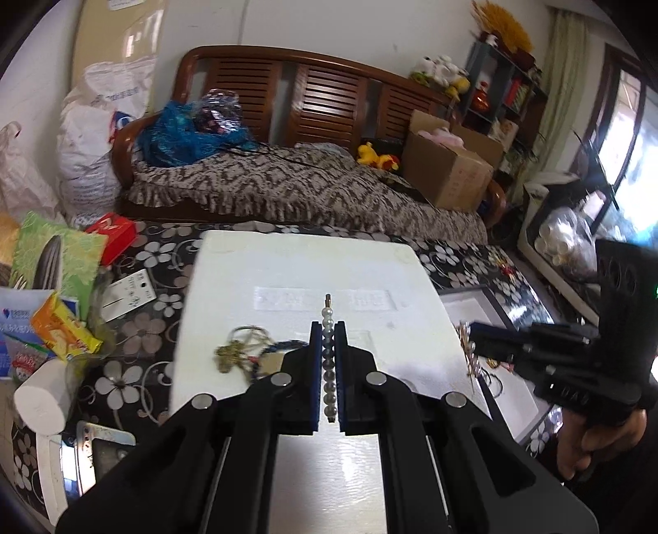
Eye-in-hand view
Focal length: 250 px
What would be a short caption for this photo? Gripper holding beads over cluttered table
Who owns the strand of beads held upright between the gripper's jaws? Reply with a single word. Unknown
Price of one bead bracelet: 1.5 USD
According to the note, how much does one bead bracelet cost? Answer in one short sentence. One bead bracelet costs 1.5 USD.
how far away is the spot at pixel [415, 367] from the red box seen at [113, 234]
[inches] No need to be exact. 19 inches
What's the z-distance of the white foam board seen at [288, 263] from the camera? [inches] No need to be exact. 11 inches
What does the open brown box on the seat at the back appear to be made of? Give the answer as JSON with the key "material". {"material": "cardboard"}
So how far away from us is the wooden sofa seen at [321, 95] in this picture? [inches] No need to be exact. 42 inches
